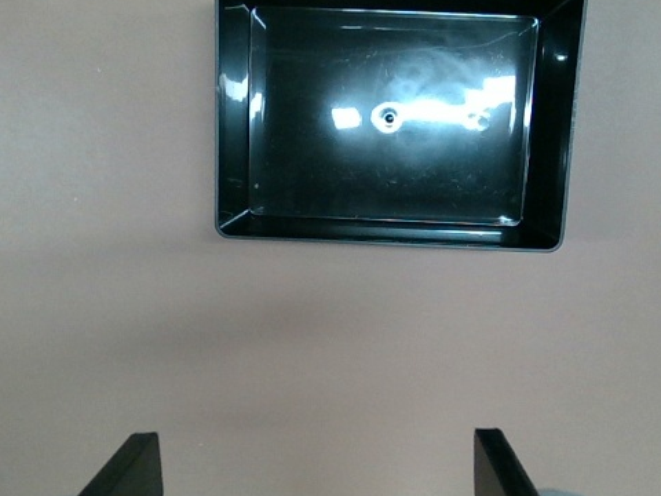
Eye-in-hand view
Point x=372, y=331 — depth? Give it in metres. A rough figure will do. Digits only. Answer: 0.61
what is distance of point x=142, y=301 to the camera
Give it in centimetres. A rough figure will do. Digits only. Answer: 62
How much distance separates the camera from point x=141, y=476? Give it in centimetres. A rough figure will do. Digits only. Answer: 14
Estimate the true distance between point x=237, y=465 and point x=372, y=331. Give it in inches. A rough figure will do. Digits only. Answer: 9
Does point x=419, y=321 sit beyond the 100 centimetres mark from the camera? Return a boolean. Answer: false
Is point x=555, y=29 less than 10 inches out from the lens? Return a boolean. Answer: false
